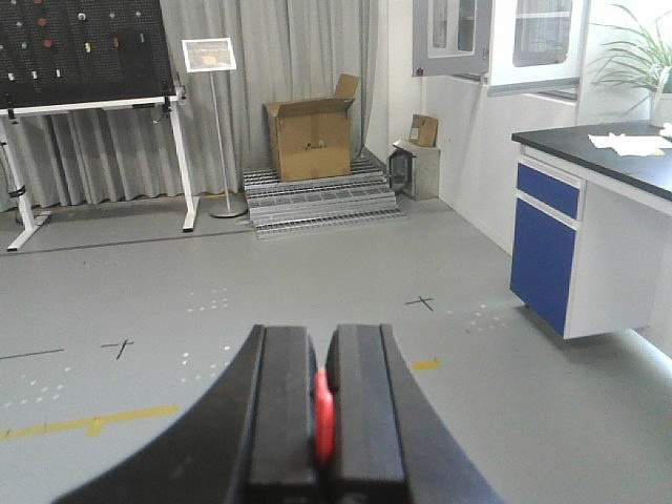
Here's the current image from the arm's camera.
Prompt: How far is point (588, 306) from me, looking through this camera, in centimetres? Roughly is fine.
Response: That's 178 centimetres.

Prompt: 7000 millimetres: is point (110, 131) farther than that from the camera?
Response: no

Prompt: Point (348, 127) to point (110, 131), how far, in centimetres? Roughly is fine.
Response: The distance is about 162 centimetres.

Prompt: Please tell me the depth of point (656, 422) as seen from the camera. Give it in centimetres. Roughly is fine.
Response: 154 centimetres or so.

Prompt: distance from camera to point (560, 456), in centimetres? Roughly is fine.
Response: 145 centimetres.

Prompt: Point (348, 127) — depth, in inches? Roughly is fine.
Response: The camera is 131 inches from point (348, 127).

